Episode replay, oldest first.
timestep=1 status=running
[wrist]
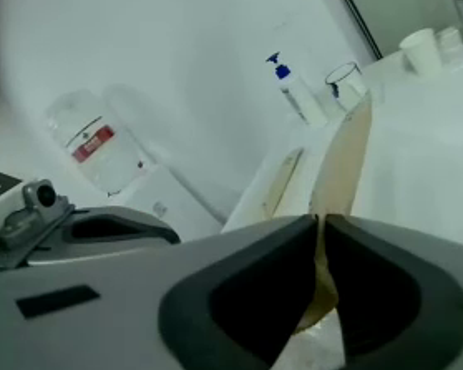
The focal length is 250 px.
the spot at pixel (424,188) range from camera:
36 centimetres
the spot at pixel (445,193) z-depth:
33 centimetres
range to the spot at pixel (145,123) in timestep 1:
115 centimetres
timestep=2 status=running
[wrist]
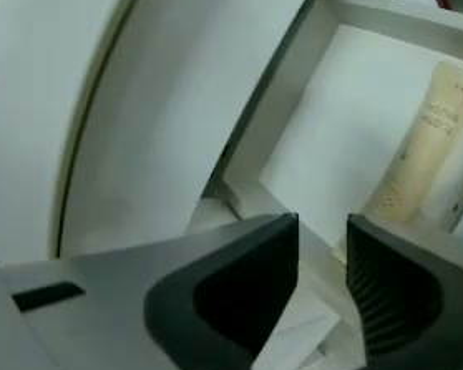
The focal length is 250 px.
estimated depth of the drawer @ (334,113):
25 centimetres
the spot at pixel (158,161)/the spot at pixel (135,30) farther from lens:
The spot at pixel (158,161)
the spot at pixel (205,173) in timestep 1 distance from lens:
116 centimetres
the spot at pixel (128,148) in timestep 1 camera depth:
119 centimetres
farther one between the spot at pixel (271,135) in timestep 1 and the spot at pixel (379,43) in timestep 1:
The spot at pixel (271,135) in timestep 1
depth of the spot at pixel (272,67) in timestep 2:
24 centimetres
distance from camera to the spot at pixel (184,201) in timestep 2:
20 centimetres
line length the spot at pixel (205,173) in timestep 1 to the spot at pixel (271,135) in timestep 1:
45 centimetres
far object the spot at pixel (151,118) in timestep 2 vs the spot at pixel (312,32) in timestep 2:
The spot at pixel (312,32) in timestep 2
